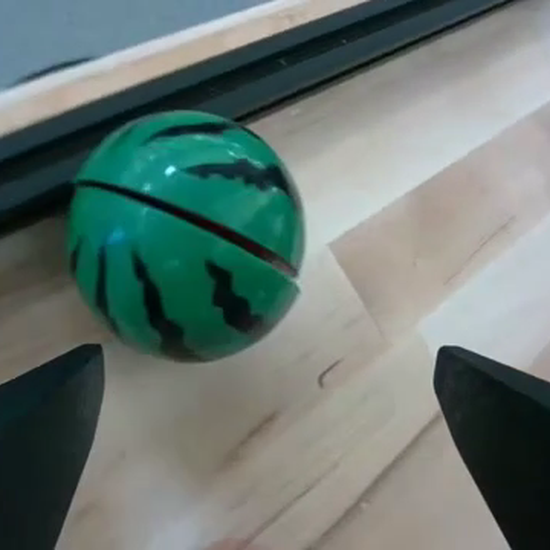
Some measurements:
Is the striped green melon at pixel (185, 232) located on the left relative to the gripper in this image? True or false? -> True
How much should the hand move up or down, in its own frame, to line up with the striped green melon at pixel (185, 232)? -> 2.9 cm up
